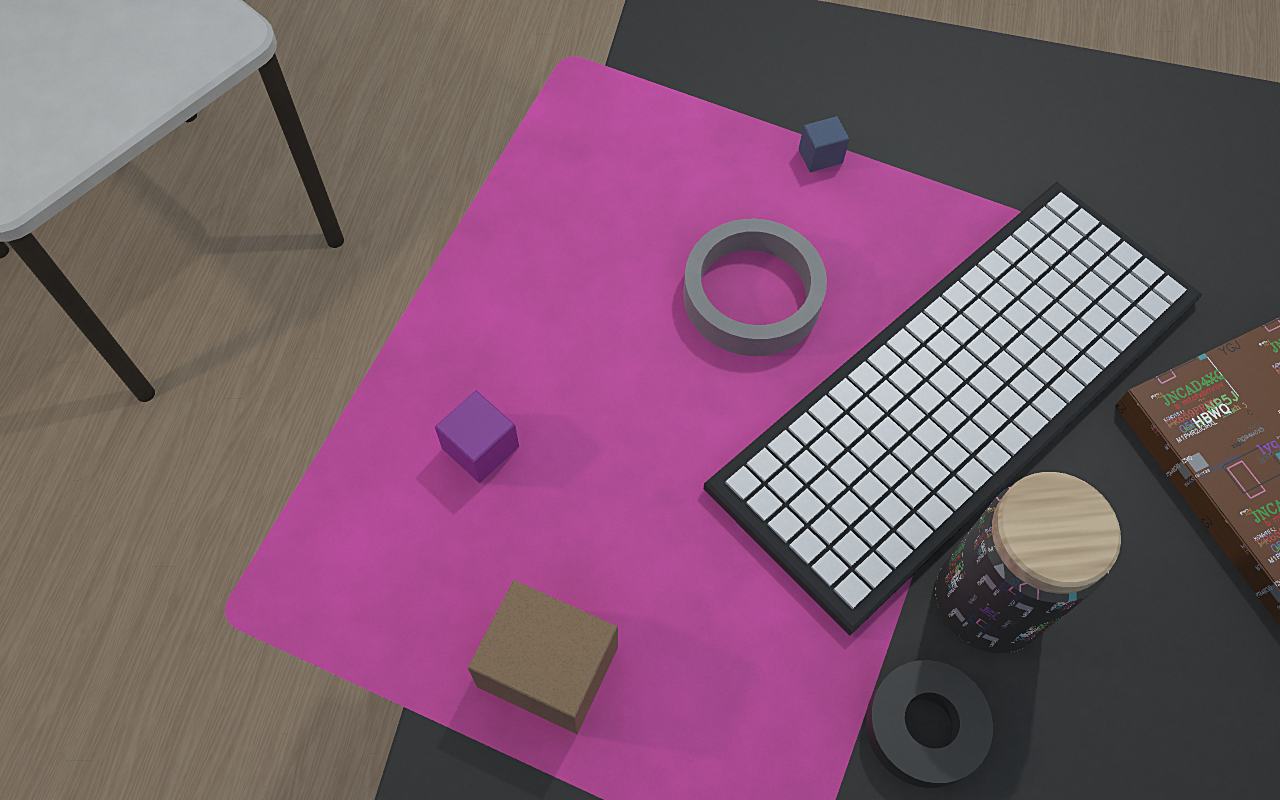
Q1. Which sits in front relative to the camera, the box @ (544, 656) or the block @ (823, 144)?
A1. The box.

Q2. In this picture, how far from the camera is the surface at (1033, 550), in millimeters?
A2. 605 millimeters.

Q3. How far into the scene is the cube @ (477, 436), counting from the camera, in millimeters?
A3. 733 millimeters.

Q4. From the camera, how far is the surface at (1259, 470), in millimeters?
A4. 746 millimeters.

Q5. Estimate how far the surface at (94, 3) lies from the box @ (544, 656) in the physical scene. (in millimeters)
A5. 1264 millimeters.

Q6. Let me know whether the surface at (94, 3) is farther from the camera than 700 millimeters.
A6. Yes.

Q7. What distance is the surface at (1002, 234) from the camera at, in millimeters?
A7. 834 millimeters.

